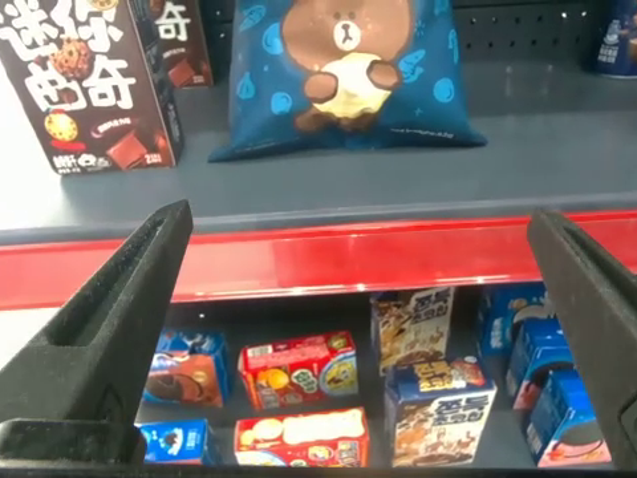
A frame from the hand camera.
Between the chip bag @ (352,73) and the spot at pixel (97,202), the distance is 19.2cm.
The additional distance from the camera to the spot at pixel (132,124), beyond the spot at pixel (105,331), is 22.1cm.
The chip bag @ (352,73) is at a depth of 28.0cm.
